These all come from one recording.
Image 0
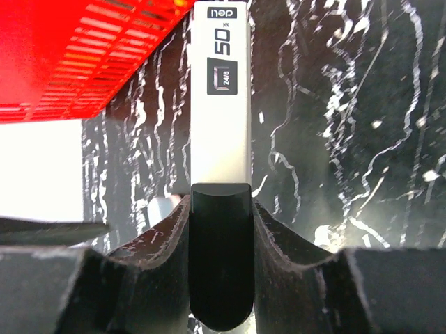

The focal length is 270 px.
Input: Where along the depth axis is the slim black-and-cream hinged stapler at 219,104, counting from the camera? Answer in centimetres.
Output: Around 11.5 cm
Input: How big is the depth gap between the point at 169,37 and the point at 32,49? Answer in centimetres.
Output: Around 7.1 cm
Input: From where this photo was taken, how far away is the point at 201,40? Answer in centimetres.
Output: Around 11.8 cm
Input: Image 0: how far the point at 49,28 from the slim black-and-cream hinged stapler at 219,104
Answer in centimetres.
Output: Around 25.0 cm
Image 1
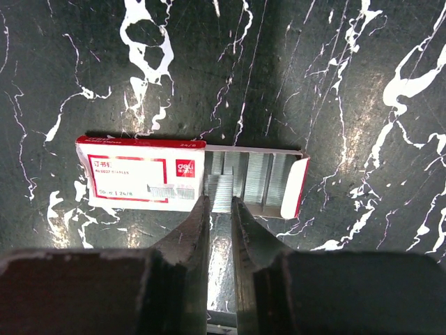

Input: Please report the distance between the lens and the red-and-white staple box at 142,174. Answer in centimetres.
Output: Around 14.6 cm
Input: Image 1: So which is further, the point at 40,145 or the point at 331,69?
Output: The point at 40,145
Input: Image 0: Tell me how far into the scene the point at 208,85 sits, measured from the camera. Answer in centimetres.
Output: Around 11.5 cm
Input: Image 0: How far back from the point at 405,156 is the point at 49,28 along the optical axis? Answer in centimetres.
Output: Around 7.5 cm
